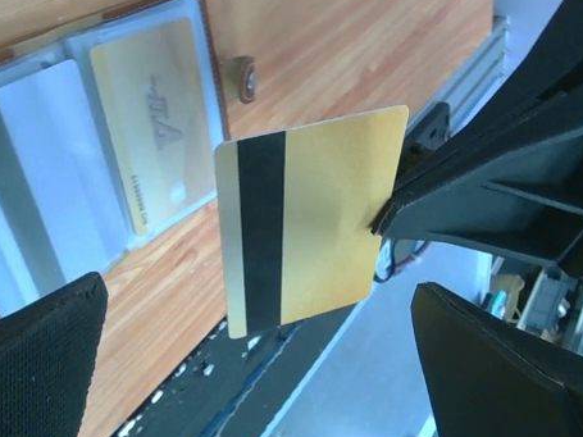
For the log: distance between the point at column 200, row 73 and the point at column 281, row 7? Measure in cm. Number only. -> 8.7
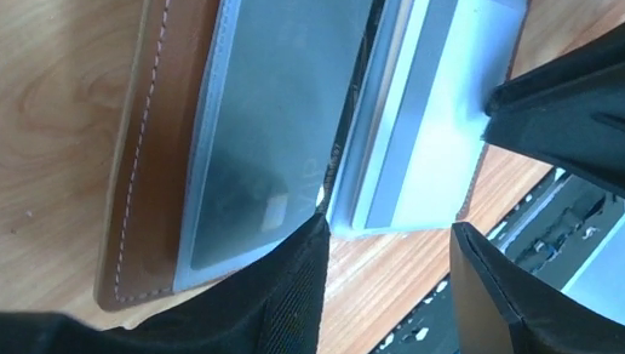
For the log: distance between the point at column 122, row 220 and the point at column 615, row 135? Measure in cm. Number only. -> 15.2
